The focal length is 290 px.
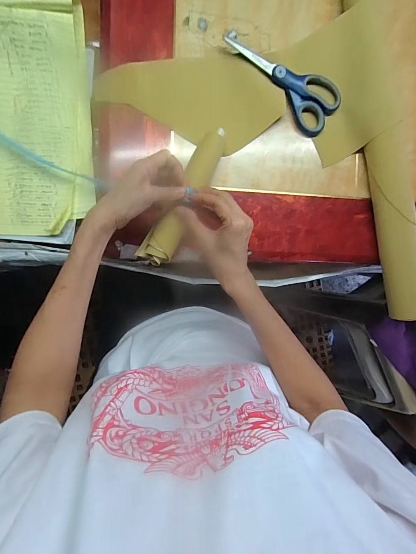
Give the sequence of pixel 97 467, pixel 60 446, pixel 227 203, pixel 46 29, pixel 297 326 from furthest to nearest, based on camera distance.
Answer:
1. pixel 297 326
2. pixel 46 29
3. pixel 227 203
4. pixel 60 446
5. pixel 97 467

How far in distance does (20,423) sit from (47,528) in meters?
0.106

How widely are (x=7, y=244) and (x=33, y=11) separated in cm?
32.7

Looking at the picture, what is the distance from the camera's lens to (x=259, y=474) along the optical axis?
0.678 ft

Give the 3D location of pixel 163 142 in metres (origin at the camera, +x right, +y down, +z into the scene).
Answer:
(-0.064, -0.195, 0.416)

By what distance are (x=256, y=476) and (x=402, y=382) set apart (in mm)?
767

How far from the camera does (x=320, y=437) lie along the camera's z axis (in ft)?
0.952

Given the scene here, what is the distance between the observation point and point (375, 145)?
44.6 cm

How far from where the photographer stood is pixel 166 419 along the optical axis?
27.1 cm

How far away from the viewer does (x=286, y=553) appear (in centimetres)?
16.6

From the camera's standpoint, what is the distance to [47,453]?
0.235 meters

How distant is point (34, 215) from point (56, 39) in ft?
0.844

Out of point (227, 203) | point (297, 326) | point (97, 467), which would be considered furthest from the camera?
point (297, 326)

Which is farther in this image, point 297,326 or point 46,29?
point 297,326

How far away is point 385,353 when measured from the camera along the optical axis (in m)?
0.776

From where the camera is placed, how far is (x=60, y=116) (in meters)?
0.427

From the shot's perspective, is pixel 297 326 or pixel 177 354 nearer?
pixel 177 354

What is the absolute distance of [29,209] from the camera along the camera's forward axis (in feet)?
1.352

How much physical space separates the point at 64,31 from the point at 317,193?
0.436m

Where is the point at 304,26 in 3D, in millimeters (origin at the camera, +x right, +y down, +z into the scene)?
(147, -383, 441)

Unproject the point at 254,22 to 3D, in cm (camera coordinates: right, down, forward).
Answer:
(6.9, -38.3, 43.3)

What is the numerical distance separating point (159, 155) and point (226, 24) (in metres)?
0.254

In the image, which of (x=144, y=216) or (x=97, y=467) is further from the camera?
(x=144, y=216)
